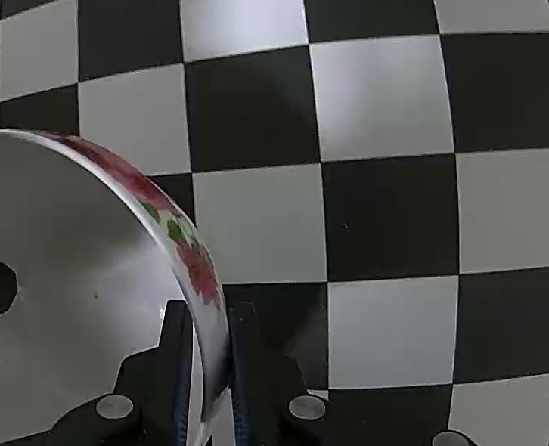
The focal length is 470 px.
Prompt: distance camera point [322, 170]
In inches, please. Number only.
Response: 5.9

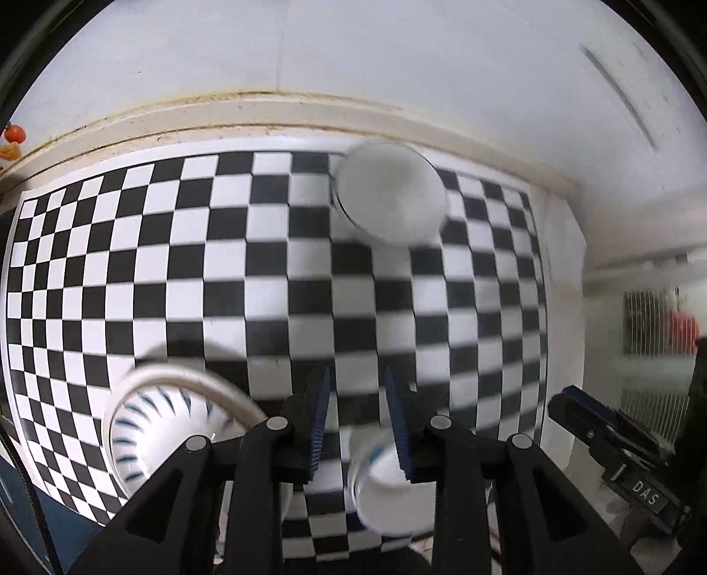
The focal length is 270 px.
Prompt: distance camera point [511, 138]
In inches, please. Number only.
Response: 11.7

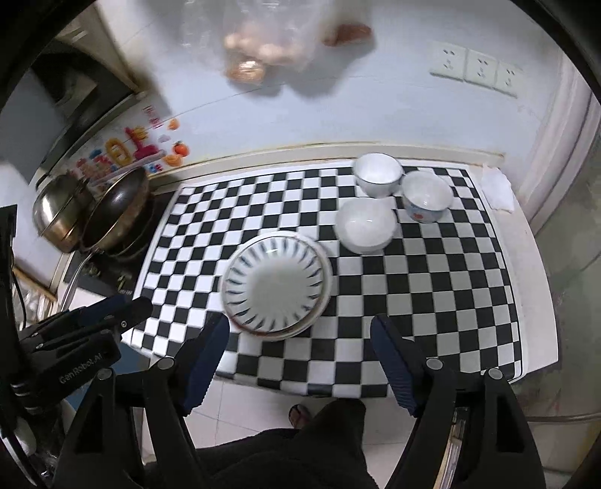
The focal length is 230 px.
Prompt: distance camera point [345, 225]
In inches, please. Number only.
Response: 16.7

